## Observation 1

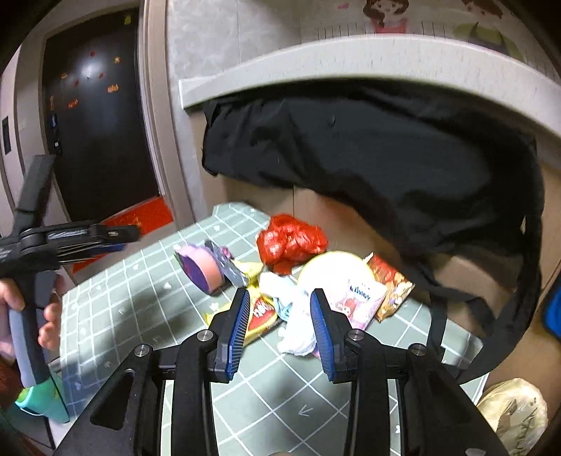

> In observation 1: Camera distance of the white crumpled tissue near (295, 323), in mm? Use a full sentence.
The white crumpled tissue near (295, 323) is at a depth of 216mm.
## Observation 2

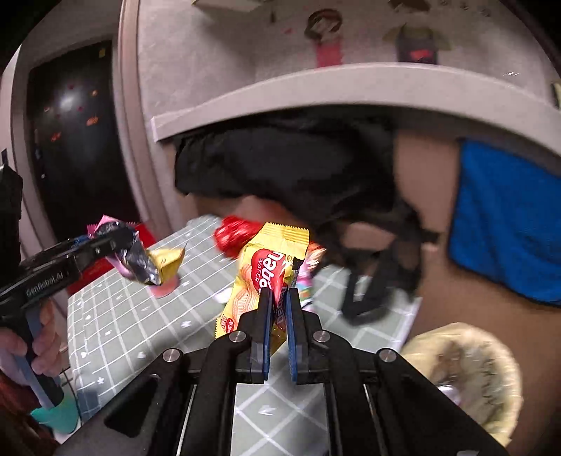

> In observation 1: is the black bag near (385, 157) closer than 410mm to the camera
Yes.
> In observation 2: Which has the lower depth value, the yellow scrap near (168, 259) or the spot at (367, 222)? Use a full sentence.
Of the yellow scrap near (168, 259) and the spot at (367, 222), the camera is closer to the yellow scrap near (168, 259).
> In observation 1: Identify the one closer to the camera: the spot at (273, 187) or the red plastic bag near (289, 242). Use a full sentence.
Between the spot at (273, 187) and the red plastic bag near (289, 242), the one that comes first in depth is the red plastic bag near (289, 242).
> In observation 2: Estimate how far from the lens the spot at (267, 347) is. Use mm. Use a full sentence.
From the lens, the spot at (267, 347) is about 78mm away.
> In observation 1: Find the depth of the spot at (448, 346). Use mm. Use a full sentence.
Along the camera's viewing axis, the spot at (448, 346) is 190mm out.
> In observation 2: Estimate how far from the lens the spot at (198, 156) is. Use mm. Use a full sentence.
The spot at (198, 156) is at a depth of 524mm.
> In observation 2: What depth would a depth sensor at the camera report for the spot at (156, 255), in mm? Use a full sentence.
The depth at the spot at (156, 255) is 151mm.
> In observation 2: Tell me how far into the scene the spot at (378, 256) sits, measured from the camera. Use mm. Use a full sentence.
The depth at the spot at (378, 256) is 318mm.
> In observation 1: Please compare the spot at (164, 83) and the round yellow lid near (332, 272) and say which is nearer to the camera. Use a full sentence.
Checking the spot at (164, 83) against the round yellow lid near (332, 272), the one with less depth is the round yellow lid near (332, 272).
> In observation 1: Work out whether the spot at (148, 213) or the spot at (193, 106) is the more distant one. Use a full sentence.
When the spot at (148, 213) and the spot at (193, 106) are compared by camera distance, the farther is the spot at (148, 213).
